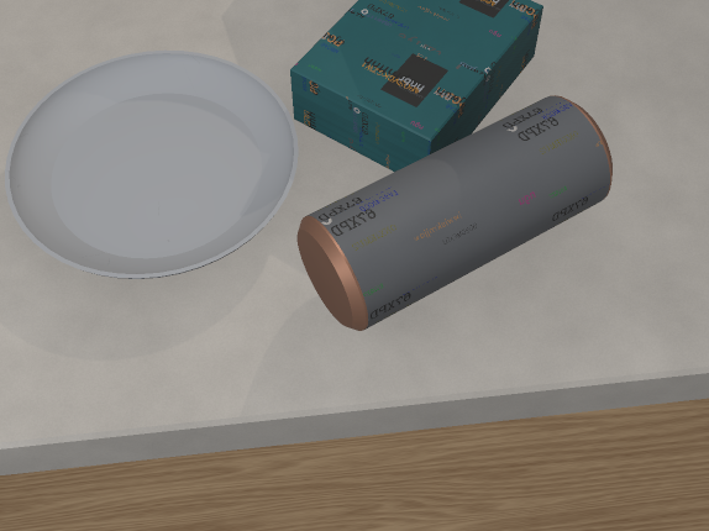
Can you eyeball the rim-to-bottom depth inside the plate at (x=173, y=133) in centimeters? 1.2
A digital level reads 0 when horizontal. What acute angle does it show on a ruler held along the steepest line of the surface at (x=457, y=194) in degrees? 17
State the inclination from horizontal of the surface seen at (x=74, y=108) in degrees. 31
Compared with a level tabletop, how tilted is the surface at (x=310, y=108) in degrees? 90
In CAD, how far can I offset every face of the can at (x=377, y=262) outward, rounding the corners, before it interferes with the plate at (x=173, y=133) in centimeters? 2.1
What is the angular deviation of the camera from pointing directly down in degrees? 33
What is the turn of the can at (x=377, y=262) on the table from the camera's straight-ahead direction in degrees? 59
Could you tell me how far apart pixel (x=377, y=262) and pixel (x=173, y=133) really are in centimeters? 14.9
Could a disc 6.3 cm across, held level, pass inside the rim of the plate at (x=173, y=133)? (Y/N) Y
